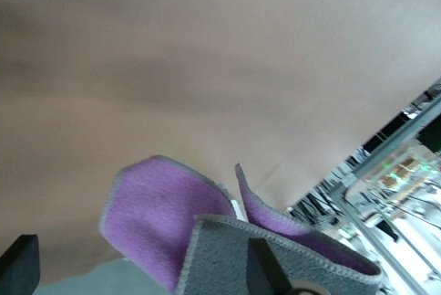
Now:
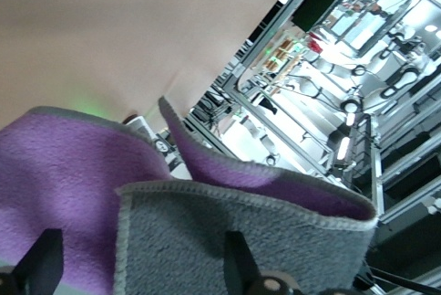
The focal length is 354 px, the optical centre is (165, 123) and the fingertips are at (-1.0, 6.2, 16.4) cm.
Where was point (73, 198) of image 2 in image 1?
[166, 217]
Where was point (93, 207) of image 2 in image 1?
[177, 227]
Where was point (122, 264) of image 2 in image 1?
[188, 264]
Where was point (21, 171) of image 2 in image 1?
[139, 192]
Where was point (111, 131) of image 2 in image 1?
[200, 180]
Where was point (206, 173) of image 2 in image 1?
[256, 219]
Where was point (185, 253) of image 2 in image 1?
[231, 270]
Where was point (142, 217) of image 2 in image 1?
[207, 236]
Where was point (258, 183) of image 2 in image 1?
[291, 232]
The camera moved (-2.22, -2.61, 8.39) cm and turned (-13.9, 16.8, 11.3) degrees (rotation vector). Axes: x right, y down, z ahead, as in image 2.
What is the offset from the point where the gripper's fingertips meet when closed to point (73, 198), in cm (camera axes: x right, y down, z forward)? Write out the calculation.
Match in image 1: (166, 217)
Lens distortion: small
Without the rotation = (166, 217) rotated by (13.9, -16.8, -11.3) degrees = (72, 139)
Parallax in y = 139 - 198 = -59 px
Pixels from centre = 139 - 123 = 16 px
Depth = (focal length * move down - pixels from centre * move ahead) / parallax = (354 * (-2.61) - 16 * 8.39) / (-59) = (-923.94 - 134.24) / (-59) = -1058.18 / (-59) = 17.9 cm
Right of the camera = (x - centre x) * depth / focal length = (73 - 165) * 17.9 / 354 = -4.7 cm
Down from the camera = (y - centre y) * depth / focal length = (198 - 123) * 17.9 / 354 = 3.8 cm
Offset = (right, down, depth) - fingertips = (-4.7, 3.8, 17.9) - (-1.0, 6.2, 16.4) = (-3.7, -2.4, 1.5) cm
Is that point where the fingertips would close? no
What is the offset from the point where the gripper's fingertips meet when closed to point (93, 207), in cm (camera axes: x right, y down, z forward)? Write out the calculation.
Match in image 1: (177, 227)
Lens distortion: small
Without the rotation = (177, 227) rotated by (13.9, -16.8, -11.3) degrees = (85, 146)
Parallax in y = 146 - 207 = -61 px
Pixels from centre = 146 - 123 = 23 px
Depth = (focal length * move down - pixels from centre * move ahead) / parallax = (354 * (-2.61) - 23 * 8.39) / (-61) = (-923.94 - 192.97) / (-61) = -1116.91 / (-61) = 18.3 cm
Right of the camera = (x - centre x) * depth / focal length = (93 - 165) * 18.3 / 354 = -3.7 cm
Down from the camera = (y - centre y) * depth / focal length = (207 - 123) * 18.3 / 354 = 4.3 cm
Offset = (right, down, depth) - fingertips = (-3.7, 4.3, 18.3) - (-1.0, 6.2, 16.4) = (-2.7, -1.9, 1.9) cm
Is that point where the fingertips would close? no
